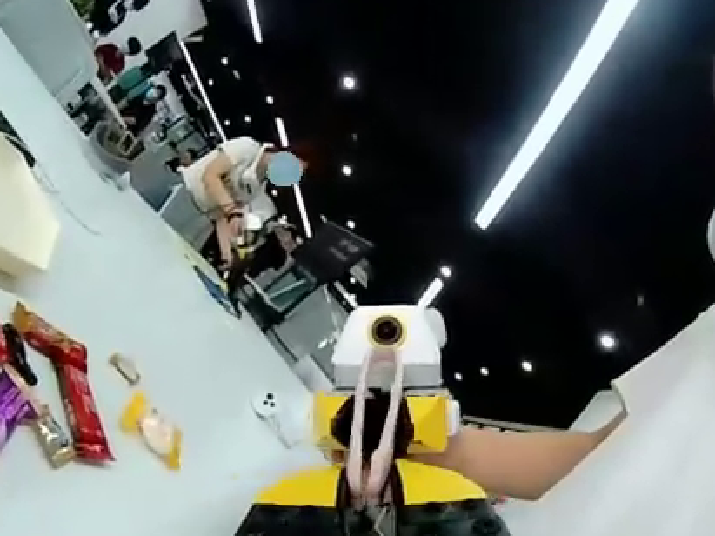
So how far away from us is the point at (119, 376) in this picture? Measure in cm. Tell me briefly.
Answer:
The point at (119, 376) has a depth from the camera of 31.2 cm.
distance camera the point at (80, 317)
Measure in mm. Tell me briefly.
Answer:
The distance between the lens and the point at (80, 317) is 310 mm.
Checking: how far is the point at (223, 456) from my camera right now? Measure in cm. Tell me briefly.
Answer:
The camera is separated from the point at (223, 456) by 40.0 cm.
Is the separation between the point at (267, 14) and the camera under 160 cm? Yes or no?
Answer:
no
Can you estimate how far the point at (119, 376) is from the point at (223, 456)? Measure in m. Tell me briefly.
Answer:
The estimated distance from the point at (119, 376) to the point at (223, 456) is 0.174 m.
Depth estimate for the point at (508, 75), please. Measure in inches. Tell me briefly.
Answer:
Along the camera's viewing axis, the point at (508, 75) is 86.7 in out.
